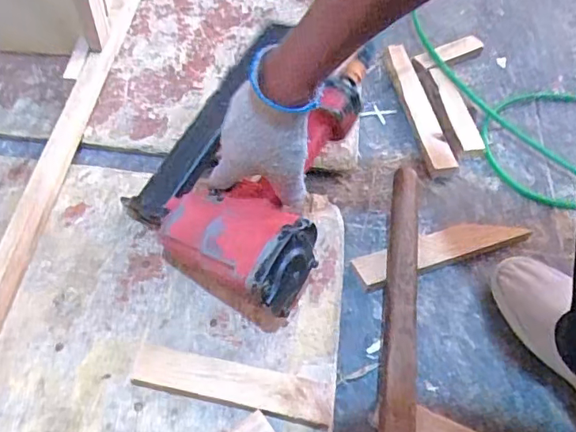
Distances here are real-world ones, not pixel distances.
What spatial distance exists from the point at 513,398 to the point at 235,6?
70.9 centimetres

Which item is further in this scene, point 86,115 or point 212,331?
point 86,115

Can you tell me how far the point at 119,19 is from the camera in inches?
31.58

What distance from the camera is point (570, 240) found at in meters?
0.654

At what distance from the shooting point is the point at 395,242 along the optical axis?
0.590 m

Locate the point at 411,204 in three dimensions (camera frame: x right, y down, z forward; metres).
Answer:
(0.143, -0.013, 0.628)

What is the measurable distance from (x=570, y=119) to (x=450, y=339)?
0.412 meters

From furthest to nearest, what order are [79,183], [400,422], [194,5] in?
[194,5] > [79,183] > [400,422]

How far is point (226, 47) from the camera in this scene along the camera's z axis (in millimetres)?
830

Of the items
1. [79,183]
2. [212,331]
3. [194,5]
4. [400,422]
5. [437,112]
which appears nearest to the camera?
[400,422]

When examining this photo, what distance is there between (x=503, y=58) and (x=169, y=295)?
2.147 feet

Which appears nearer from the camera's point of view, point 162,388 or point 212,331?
point 162,388

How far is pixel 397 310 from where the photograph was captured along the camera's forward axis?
1.761 feet

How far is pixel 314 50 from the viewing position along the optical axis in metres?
0.463

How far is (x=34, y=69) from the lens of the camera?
2.498ft

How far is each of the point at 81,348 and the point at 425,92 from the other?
0.558m

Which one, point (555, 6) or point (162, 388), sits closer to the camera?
point (162, 388)

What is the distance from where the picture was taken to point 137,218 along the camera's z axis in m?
0.606

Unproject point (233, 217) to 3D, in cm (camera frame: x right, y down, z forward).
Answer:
(-5.4, 0.2, 53.0)

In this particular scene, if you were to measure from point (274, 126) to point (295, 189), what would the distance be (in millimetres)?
80

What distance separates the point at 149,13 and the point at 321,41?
0.515m

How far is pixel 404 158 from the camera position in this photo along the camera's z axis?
2.403 ft

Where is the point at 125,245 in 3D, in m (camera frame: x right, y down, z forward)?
(-0.181, 0.033, 0.593)
